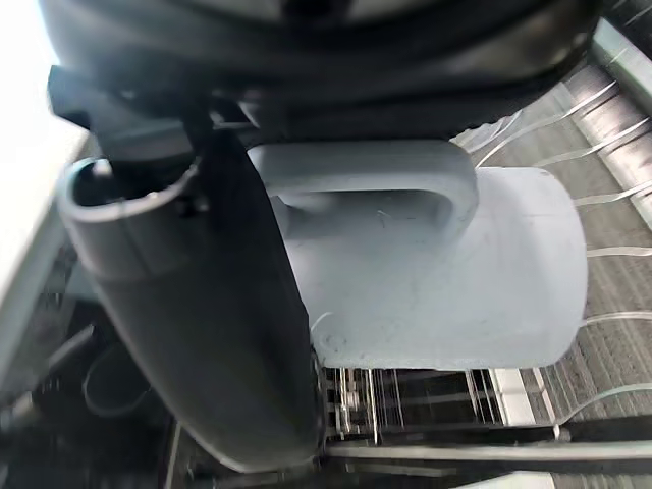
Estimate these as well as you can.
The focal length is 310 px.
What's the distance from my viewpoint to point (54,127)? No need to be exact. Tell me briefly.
Point (54,127) lies at roughly 24 cm from the camera.
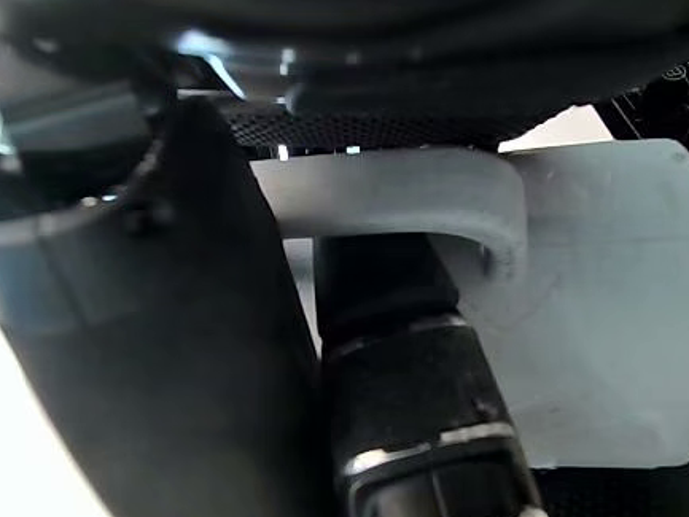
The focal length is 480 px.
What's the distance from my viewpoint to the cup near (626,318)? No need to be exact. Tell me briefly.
The cup near (626,318) lies at roughly 7 cm from the camera.
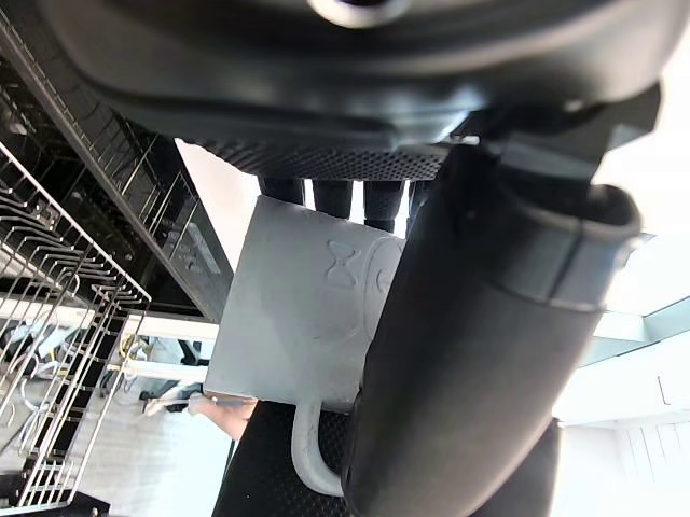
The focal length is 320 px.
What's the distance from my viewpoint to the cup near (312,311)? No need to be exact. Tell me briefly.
The cup near (312,311) lies at roughly 10 cm from the camera.
